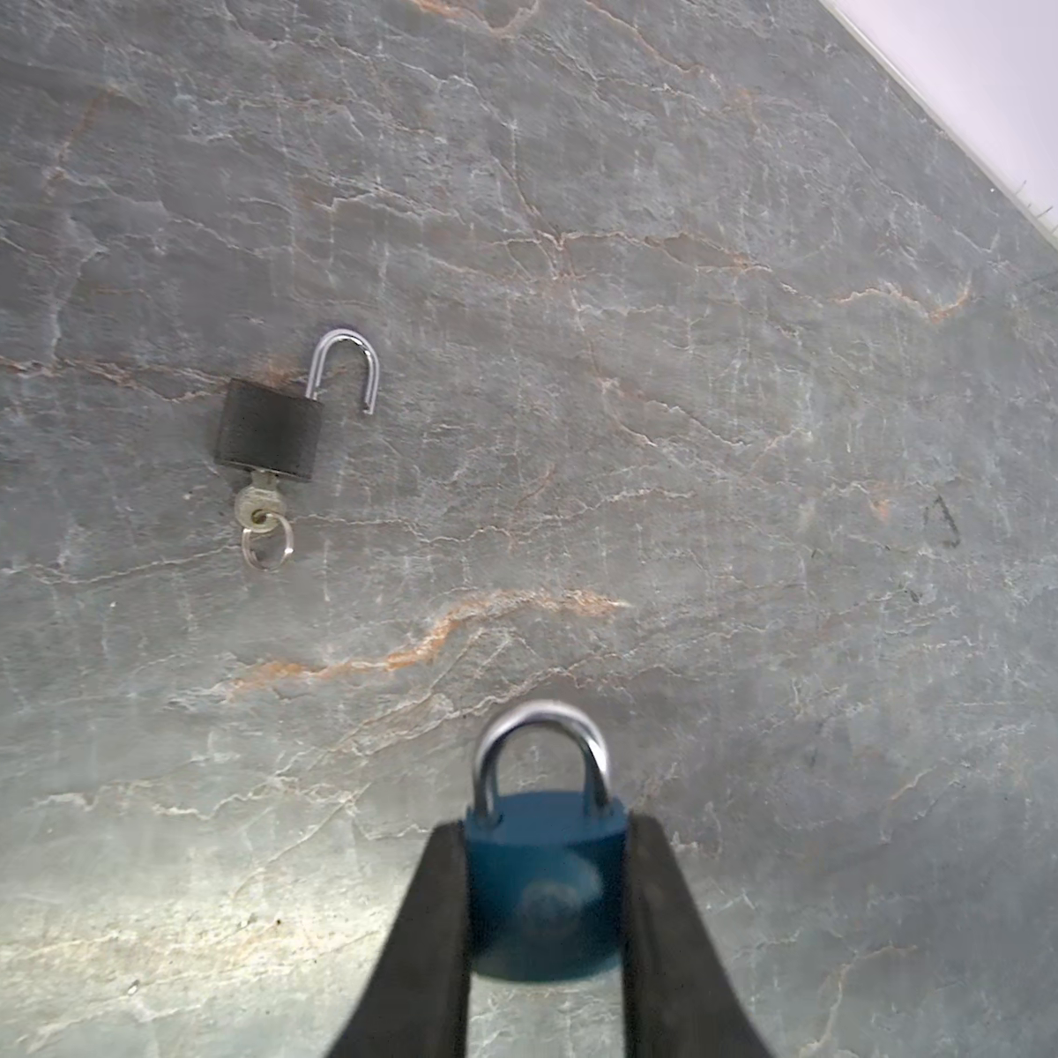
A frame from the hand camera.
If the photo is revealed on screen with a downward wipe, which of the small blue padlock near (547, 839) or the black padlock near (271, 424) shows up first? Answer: the black padlock
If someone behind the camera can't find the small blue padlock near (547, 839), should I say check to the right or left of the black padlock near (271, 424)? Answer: right
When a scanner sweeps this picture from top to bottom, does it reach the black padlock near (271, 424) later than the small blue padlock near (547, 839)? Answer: no
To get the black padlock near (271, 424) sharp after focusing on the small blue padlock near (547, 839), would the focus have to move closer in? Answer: no
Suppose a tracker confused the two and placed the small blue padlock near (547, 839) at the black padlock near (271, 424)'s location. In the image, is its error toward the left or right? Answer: left
